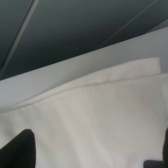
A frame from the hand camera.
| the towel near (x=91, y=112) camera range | 0.434 m |
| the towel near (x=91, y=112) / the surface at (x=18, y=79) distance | 0.155 m |
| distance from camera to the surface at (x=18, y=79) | 0.379 m |
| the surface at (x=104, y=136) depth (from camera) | 0.435 m |
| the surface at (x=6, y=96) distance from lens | 0.360 m |
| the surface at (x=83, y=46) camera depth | 0.817 m |
